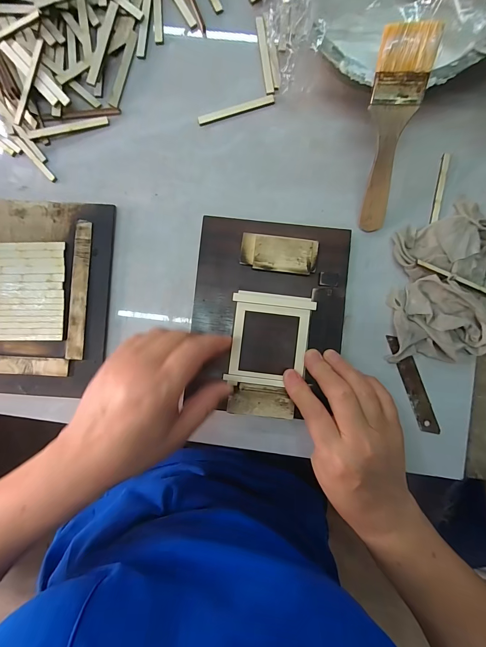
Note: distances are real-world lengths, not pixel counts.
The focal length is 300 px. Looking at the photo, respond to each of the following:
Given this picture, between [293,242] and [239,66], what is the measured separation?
202mm

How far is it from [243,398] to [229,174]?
226 millimetres

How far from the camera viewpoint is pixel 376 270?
304 millimetres

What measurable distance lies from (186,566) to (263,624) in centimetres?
7.1

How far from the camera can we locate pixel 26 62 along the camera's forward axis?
29.5 centimetres

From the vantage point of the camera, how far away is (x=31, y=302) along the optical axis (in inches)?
11.89

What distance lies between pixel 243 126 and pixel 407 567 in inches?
16.78

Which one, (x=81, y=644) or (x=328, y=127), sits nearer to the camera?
(x=81, y=644)

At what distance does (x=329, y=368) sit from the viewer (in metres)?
0.28

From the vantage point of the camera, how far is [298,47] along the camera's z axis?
0.25 metres

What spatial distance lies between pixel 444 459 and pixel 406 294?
0.546ft

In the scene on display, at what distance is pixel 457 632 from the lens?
0.807 feet

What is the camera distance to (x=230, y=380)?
0.29 metres

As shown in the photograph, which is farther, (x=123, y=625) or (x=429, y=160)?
(x=429, y=160)

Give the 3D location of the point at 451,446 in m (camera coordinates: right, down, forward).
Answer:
(0.206, 0.122, 0.300)

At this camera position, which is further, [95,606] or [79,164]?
[79,164]

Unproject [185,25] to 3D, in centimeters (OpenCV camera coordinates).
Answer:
(-5.9, -30.9, 31.4)

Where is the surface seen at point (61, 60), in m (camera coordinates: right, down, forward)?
(-0.186, -0.270, 0.311)

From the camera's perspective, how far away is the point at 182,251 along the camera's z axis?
0.31m

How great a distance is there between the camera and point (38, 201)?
1.022 feet

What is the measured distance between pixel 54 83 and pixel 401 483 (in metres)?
0.50
